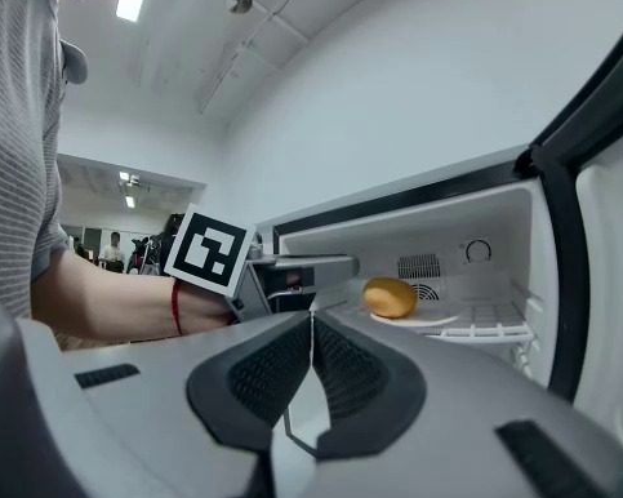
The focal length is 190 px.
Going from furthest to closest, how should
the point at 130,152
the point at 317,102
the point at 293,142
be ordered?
the point at 130,152, the point at 293,142, the point at 317,102

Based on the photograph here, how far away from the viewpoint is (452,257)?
33.8 cm

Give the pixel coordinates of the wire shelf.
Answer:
(499, 327)

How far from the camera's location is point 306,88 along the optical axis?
1215 millimetres

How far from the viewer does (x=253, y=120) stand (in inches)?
70.40

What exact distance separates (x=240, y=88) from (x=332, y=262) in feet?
8.52

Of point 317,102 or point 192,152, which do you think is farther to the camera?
point 192,152

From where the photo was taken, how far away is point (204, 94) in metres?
1.87

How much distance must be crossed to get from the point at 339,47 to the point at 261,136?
104.7 centimetres

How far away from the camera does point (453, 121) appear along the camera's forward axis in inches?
23.69

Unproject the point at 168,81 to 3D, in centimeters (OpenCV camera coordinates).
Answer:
(-184.4, -204.9, 157.6)

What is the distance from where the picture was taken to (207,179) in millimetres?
2186

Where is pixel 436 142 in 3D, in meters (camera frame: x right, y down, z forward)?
(0.535, -0.432, 0.665)

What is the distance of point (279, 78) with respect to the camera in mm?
1484

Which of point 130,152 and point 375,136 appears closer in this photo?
point 375,136

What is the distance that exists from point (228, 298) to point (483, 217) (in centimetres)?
29.8

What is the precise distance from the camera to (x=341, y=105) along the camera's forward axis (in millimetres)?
998

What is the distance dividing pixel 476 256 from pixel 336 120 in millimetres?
1094

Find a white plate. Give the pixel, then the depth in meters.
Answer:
(434,320), 0.259 meters
